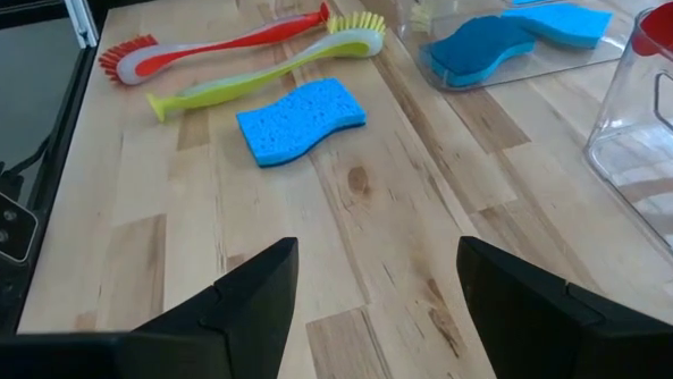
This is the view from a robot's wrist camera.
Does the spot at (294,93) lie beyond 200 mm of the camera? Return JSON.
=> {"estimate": true}
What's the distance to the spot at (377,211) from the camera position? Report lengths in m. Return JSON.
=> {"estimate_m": 0.279}
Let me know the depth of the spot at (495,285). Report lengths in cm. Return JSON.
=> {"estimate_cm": 8.2}
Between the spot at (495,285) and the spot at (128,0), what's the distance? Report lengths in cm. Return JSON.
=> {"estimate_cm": 65.4}
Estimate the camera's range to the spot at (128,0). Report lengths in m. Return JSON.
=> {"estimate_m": 0.549}
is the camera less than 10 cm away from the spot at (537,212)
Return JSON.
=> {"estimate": false}
